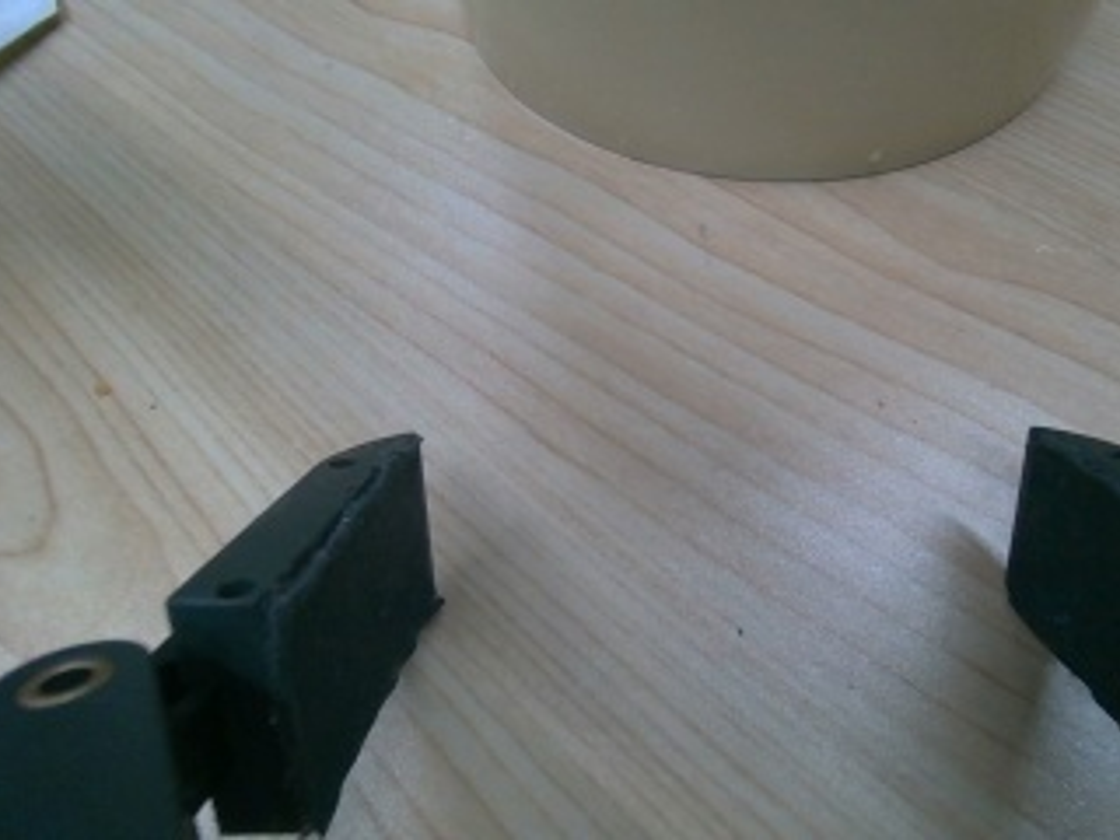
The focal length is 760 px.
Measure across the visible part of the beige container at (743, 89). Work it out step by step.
True size ≈ 10.1 cm
Opposite edges: (512, 89), (1041, 89)
Size in the image = 1041 − 512 = 529 px
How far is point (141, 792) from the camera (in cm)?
4.5
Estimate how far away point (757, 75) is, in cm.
12.2
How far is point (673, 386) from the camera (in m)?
0.118
